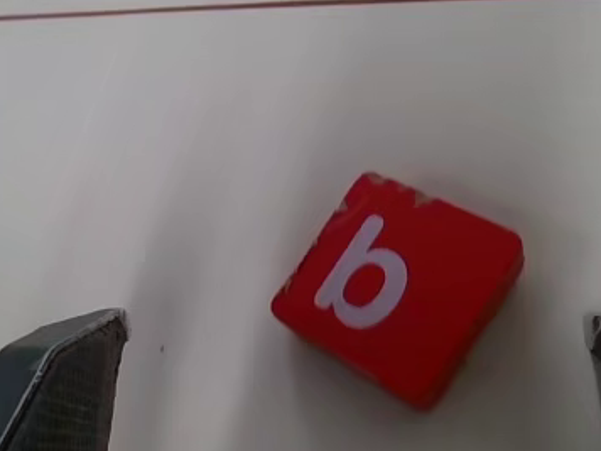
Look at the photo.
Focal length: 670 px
| camera-to-spot at pixel <318, 103> distance | 14 cm |
| the spot at pixel <328, 313> z-depth | 10 cm |
| estimated depth of the spot at pixel <238, 151> | 14 cm |
| nearest to cam (the spot at pixel <542, 431>|the spot at pixel <519, 161>) | The spot at pixel <542, 431> |
